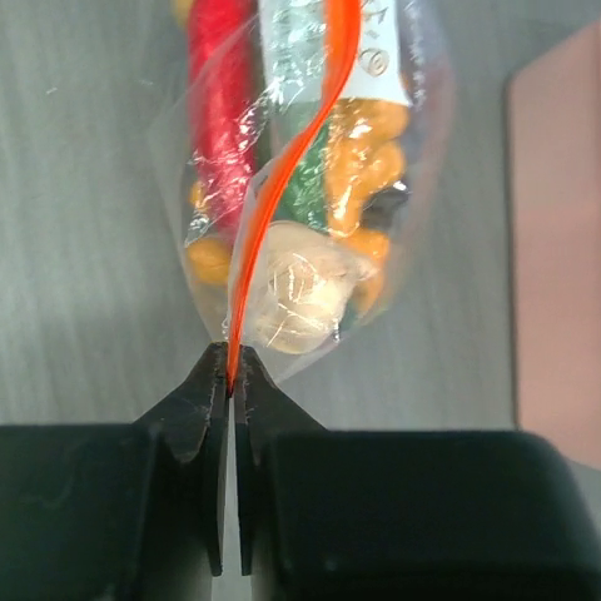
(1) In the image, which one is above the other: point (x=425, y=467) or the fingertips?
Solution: The fingertips.
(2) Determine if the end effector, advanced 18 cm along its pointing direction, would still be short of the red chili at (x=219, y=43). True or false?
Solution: False.
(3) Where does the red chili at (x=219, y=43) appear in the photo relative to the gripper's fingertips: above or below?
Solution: Above.
